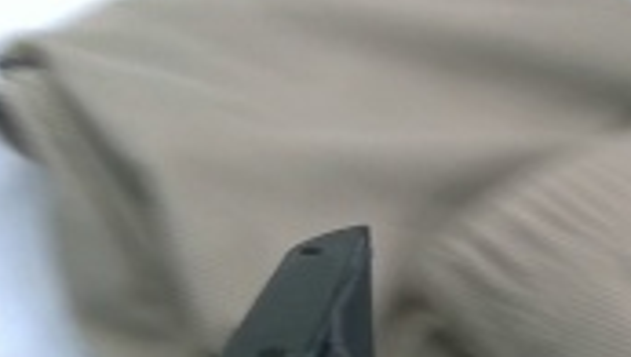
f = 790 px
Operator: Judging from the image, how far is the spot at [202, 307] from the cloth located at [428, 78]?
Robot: 0.094 m.
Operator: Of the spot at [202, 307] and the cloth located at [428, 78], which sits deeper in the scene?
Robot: The cloth located at [428, 78].
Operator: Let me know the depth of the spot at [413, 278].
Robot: 0.178 m.
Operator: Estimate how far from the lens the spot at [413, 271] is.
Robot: 0.179 m.
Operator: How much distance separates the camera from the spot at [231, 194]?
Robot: 0.179 m.
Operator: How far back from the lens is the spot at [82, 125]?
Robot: 0.187 m.
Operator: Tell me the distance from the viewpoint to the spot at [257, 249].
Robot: 0.173 m.
